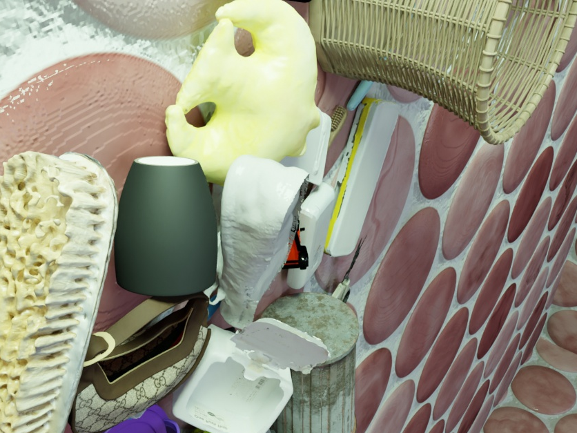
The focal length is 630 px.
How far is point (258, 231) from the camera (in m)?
0.565
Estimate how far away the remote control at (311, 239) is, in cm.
75.7
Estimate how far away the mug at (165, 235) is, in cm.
53.1
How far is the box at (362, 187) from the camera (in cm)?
81.5
